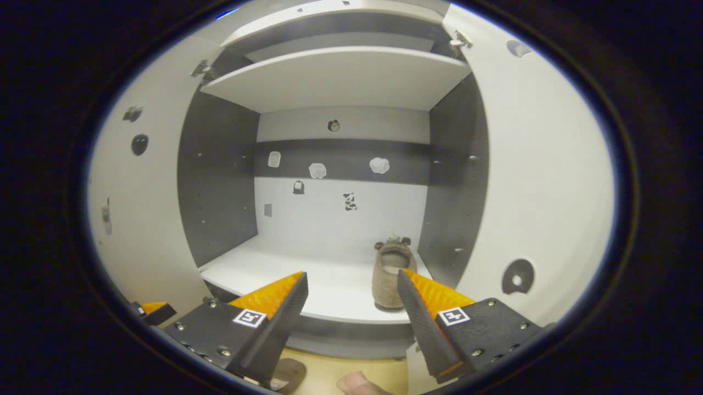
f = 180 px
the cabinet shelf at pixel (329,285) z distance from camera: 0.301 metres.
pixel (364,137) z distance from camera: 0.427 metres.
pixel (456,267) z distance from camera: 0.222 metres.
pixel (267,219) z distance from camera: 0.507 metres.
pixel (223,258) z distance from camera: 0.326 metres.
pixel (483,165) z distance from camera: 0.176 metres.
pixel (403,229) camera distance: 0.461 metres.
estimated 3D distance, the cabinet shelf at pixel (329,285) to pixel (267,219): 0.329 metres.
